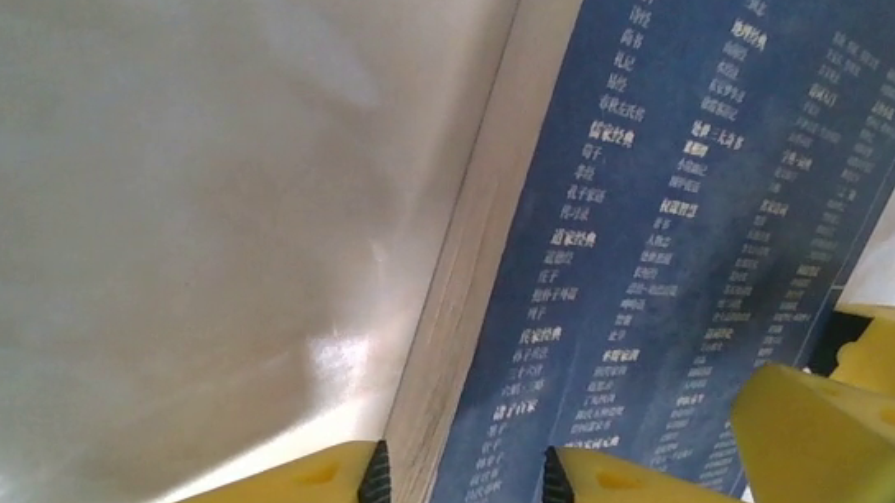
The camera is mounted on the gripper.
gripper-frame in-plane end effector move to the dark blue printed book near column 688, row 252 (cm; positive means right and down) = (4, -2)
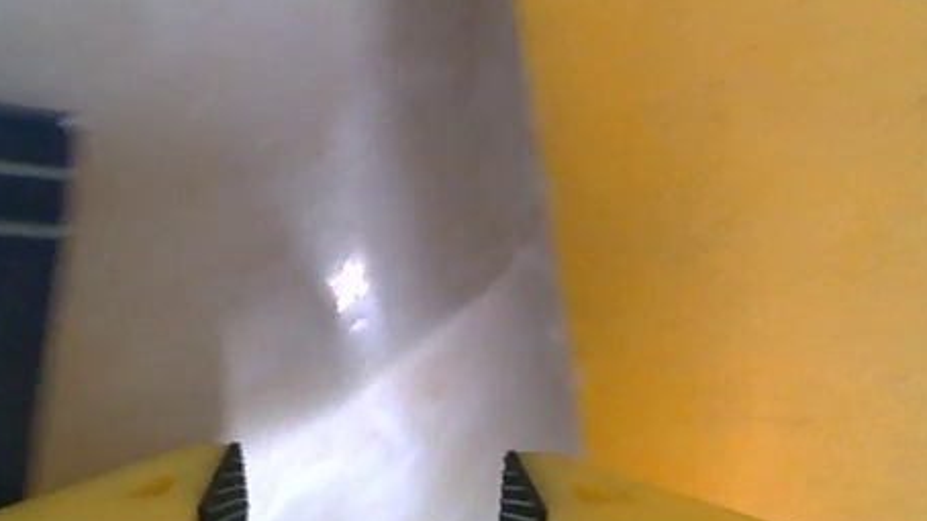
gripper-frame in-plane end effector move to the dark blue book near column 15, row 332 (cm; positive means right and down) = (-4, -2)
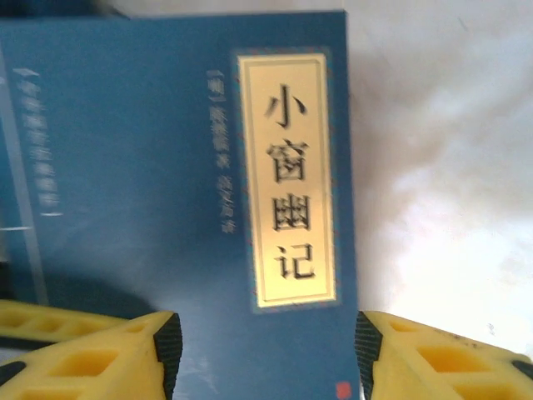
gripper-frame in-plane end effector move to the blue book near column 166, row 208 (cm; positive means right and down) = (-3, -2)
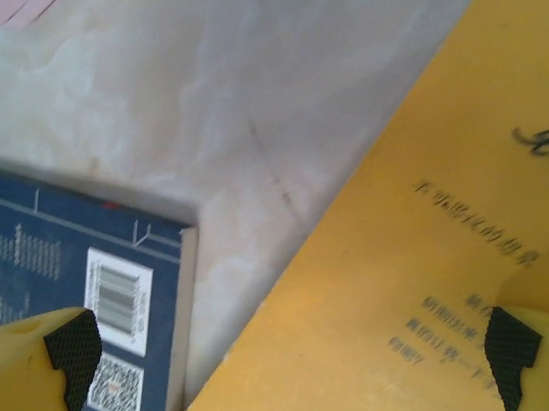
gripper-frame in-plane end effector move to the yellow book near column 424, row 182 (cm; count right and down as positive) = (3, -3)
